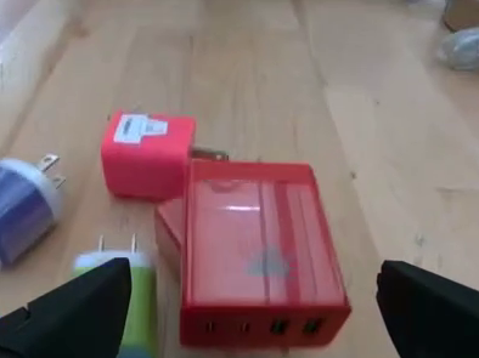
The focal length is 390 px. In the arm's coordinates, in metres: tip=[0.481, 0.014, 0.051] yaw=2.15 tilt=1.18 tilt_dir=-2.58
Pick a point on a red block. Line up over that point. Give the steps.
Red block: pixel (261, 253)
Where the gripper would land: (251, 272)
Offset right in the picture ~ 0.004 m
Offset up in the picture ~ 0.006 m
Picture right, in the arm's axes = (cos(yaw), sin(yaw)) = (cos(2.15), sin(2.15)) = (-0.547, 0.837)
Picture up, in the arm's axes = (-sin(yaw), cos(yaw)) = (-0.837, -0.547)
Move = offset right * picture right + offset up * picture up = 0.004 * (-0.547, 0.837) + 0.006 * (-0.837, -0.547) = (-0.007, 0.000) m
Goal = tip + move = (0.481, 0.014) + (-0.007, 0.000) = (0.474, 0.014) m
Length of the move = sqrt((-0.007)**2 + 0.000**2) = 0.007 m
Already lined up (within 0.02 m)? 0.007 < 0.02, so yes
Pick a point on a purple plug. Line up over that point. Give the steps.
Purple plug: pixel (3, 210)
Where the gripper would land: (251, 272)
Offset right in the picture ~ -0.091 m
Offset up in the picture ~ 0.042 m
Picture right, in the arm's axes = (cos(yaw), sin(yaw)) = (cos(2.15), sin(2.15)) = (-0.547, 0.837)
Picture up, in the arm's axes = (-sin(yaw), cos(yaw)) = (-0.837, -0.547)
Move = offset right * picture right + offset up * picture up = -0.091 * (-0.547, 0.837) + 0.042 * (-0.837, -0.547) = (0.015, -0.099) m
Goal = tip + move = (0.481, 0.014) + (0.015, -0.099) = (0.496, -0.085) m
Length of the move = sqrt(0.015**2 + (-0.099)**2) = 0.100 m
Already lined up (within 0.02 m)? 0.100 >= 0.02, so no
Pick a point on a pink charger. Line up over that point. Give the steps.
Pink charger: pixel (146, 155)
Where the gripper would land: (251, 272)
Offset right in the picture ~ -0.039 m
Offset up in the picture ~ 0.075 m
Picture right, in the arm's axes = (cos(yaw), sin(yaw)) = (cos(2.15), sin(2.15)) = (-0.547, 0.837)
Picture up, in the arm's axes = (-sin(yaw), cos(yaw)) = (-0.837, -0.547)
Move = offset right * picture right + offset up * picture up = -0.039 * (-0.547, 0.837) + 0.075 * (-0.837, -0.547) = (-0.041, -0.074) m
Goal = tip + move = (0.481, 0.014) + (-0.041, -0.074) = (0.440, -0.060) m
Length of the move = sqrt((-0.041)**2 + (-0.074)**2) = 0.085 m
Already lined up (within 0.02 m)? 0.085 >= 0.02, so no
